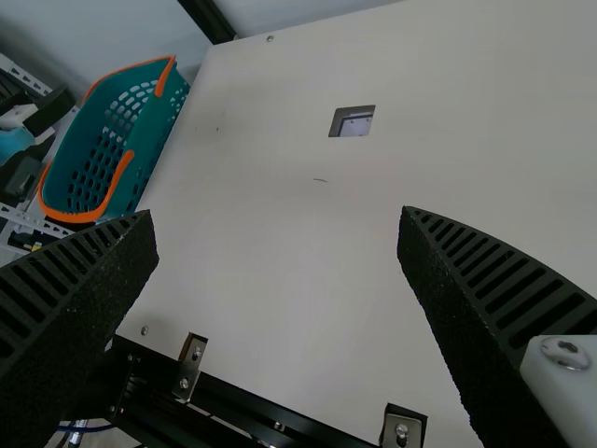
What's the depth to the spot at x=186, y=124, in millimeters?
715
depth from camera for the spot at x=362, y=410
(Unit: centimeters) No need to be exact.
37
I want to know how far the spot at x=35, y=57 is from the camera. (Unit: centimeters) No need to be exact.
114
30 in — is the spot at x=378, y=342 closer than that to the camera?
Yes.
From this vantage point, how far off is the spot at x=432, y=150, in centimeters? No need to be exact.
45
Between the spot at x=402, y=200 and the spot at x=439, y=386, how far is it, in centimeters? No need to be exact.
21
